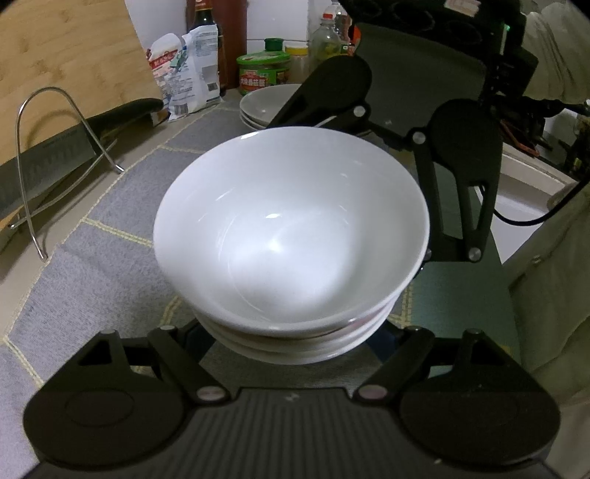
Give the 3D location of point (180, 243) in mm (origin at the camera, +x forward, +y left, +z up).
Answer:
(99, 44, 0)

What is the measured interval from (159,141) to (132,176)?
0.093m

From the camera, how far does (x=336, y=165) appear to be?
0.416 feet

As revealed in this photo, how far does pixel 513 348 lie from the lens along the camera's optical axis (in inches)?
5.68

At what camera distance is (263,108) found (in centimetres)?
34.6

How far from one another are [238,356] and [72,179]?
0.277m

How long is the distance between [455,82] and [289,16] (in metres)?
0.533

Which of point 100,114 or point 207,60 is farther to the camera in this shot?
point 207,60

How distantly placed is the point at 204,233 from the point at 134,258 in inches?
4.82

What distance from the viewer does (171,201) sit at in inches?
3.98

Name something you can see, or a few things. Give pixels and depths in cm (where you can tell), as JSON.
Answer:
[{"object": "bag", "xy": [184, 77], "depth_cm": 36.5}, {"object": "wire rack", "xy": [48, 147]}, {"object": "grey mat", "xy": [122, 192], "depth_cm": 26.1}]

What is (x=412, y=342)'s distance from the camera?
0.082 m

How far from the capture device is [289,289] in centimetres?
12.2

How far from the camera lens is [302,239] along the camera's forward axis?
136mm

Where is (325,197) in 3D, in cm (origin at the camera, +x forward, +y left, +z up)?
(13.6, -1.4, 2.2)

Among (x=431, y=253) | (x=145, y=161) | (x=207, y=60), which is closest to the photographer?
(x=431, y=253)

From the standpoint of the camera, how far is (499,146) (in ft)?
0.326
